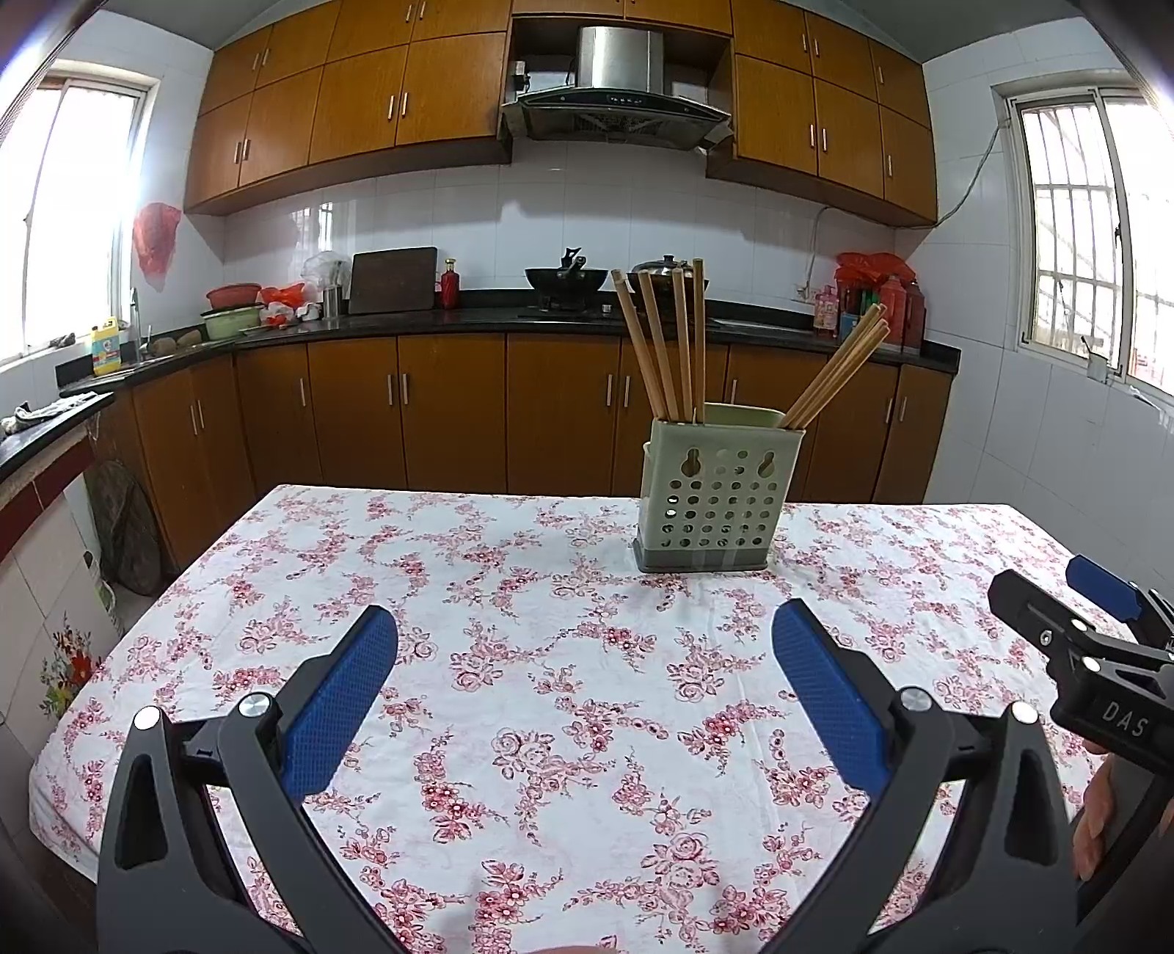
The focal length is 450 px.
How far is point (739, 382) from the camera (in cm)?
151.1
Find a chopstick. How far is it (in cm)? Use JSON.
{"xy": [637, 339], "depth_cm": 30.2}
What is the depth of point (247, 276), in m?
1.72
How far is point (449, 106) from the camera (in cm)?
121.6
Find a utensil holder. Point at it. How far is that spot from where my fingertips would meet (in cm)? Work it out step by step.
Where the fingertips would meet: at (584, 595), depth ≈ 13.1 cm
Utensil holder: at (715, 485), depth ≈ 37.0 cm
Forward = object depth − fingertip depth = 37.0 − 13.1 = 23.9 cm
Right of the fingertips ≈ 11.0 cm
Down from the fingertips ≈ -2.8 cm
Straight-line distance = √(forward² + right² + down²) = √(23.9² + 11.0² + (-2.8)²) = 26.5 cm
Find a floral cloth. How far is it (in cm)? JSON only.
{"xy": [585, 753], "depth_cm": 22.5}
